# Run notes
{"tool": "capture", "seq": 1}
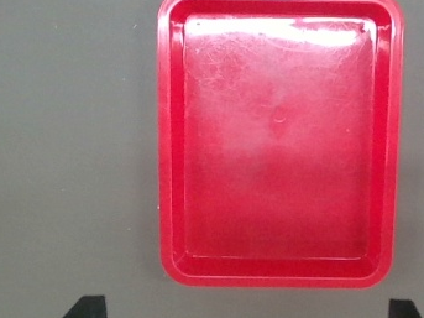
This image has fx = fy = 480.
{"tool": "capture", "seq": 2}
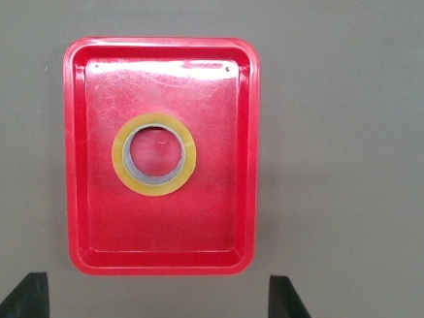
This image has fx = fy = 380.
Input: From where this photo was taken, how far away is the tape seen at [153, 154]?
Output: Roughly 542 millimetres.
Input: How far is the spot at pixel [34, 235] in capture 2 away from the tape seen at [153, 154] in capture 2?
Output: Somewhere around 216 millimetres.
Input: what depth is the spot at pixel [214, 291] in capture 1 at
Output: The depth is 592 millimetres.
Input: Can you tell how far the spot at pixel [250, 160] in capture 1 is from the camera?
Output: Somewhere near 558 millimetres.
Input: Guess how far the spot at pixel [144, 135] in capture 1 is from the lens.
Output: About 571 millimetres.
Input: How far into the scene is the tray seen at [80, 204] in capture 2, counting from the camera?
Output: I'd estimate 522 millimetres.
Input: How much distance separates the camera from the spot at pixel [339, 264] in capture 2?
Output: Estimated at 594 millimetres.
